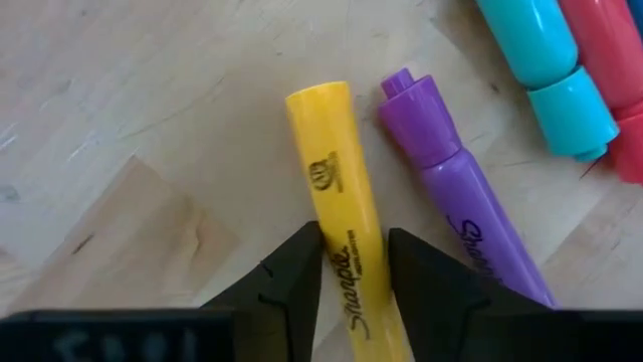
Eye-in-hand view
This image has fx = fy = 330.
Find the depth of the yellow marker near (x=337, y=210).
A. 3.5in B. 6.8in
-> A
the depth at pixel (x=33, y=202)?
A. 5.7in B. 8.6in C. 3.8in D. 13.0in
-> C
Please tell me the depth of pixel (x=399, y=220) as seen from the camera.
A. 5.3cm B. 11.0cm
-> B
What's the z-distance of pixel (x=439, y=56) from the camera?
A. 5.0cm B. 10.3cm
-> B
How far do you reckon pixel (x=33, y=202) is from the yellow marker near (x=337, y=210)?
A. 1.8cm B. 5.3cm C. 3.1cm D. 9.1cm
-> D
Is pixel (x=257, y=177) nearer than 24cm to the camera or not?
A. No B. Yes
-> B
